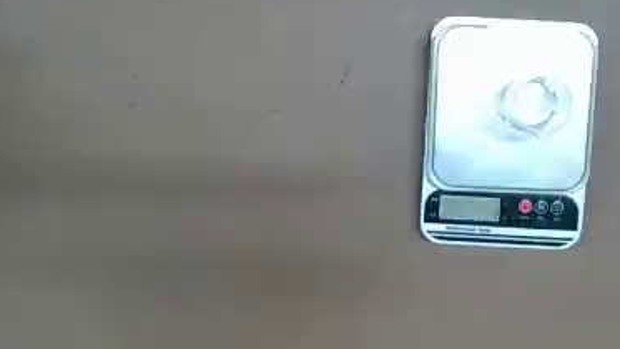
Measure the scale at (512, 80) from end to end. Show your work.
True span ≈ 20.0 cm
Edges: (501, 245), (516, 21)
Span in pixels = √((516 − 501)² + (245 − 21)²) = 225 px
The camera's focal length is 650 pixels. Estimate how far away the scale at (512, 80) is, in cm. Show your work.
Distance = focal length × true span ÷ span in pixels = 650 × 20.0 ÷ 225 = 57.8 cm
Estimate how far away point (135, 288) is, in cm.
61.9
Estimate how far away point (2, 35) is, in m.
0.59
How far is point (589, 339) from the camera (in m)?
0.62
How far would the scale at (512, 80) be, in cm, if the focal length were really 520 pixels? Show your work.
Distance = focal length × true span ÷ span in pixels = 520 × 20.0 ÷ 225 = 46.2 cm
